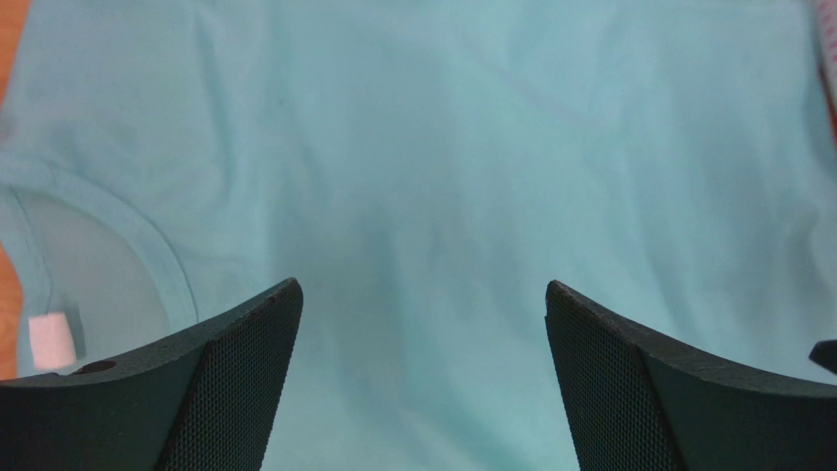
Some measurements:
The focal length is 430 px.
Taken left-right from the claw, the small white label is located 18.8 centimeters to the left.
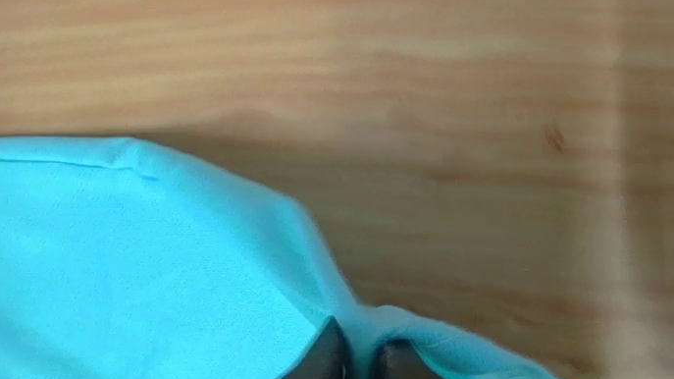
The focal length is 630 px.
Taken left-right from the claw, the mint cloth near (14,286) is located 16.2 centimeters to the left.
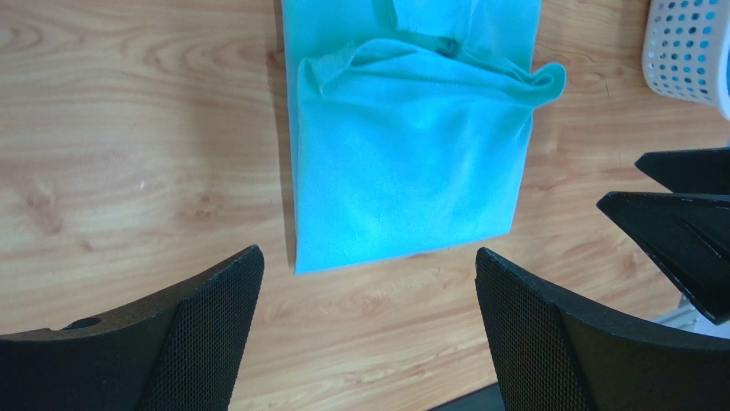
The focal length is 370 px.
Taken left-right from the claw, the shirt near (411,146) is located 3.2 centimeters to the right.
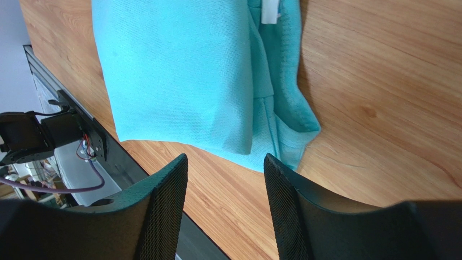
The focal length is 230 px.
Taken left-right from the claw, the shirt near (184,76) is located 3.2 centimeters to the left.
